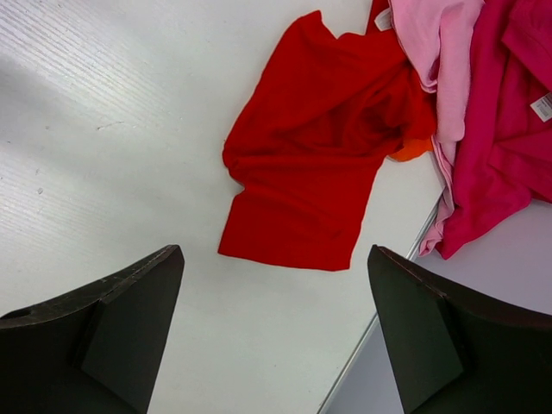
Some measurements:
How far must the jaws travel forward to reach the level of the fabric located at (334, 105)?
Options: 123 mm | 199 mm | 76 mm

199 mm

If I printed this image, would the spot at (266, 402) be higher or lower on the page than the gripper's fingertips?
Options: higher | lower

lower

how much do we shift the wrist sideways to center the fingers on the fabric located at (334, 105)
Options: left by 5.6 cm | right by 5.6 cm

right by 5.6 cm

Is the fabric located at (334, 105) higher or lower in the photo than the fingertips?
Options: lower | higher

higher

